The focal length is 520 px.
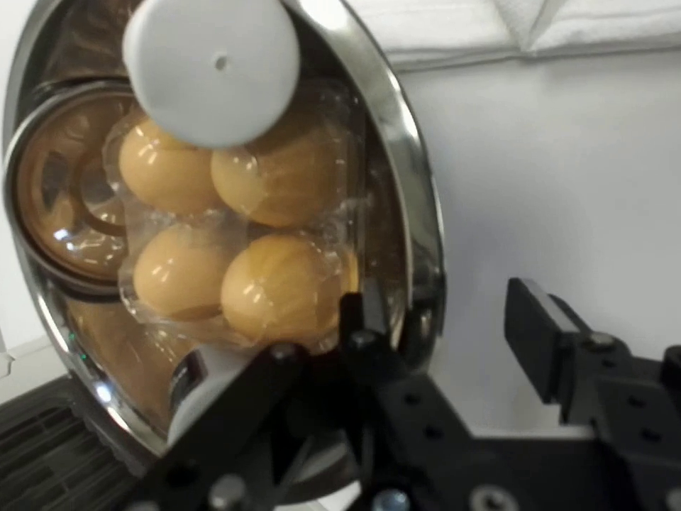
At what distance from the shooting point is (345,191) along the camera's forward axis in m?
0.183

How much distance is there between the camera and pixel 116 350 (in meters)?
0.241

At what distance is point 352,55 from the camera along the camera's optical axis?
0.137 meters

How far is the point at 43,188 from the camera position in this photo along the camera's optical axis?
0.216 metres

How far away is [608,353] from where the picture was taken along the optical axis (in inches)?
4.76

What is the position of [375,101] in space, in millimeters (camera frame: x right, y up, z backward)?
(9, 41, -138)

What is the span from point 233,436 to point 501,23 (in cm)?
15.7

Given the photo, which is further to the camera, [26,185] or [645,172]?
[26,185]

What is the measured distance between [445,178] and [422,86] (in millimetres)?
37

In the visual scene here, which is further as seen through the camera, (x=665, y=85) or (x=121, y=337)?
(x=121, y=337)

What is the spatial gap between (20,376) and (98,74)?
0.572 ft

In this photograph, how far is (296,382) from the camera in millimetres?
108

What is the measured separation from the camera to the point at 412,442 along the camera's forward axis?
0.086 metres

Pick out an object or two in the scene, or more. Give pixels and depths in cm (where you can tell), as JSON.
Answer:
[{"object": "clear round vessel", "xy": [71, 184]}, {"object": "white round container", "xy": [213, 72], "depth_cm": 13.9}]

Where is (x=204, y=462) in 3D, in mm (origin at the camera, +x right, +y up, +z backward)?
(-23, -35, -87)

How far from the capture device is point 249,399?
0.103m

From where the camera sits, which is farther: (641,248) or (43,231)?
(43,231)

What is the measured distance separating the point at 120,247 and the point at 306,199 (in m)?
0.096
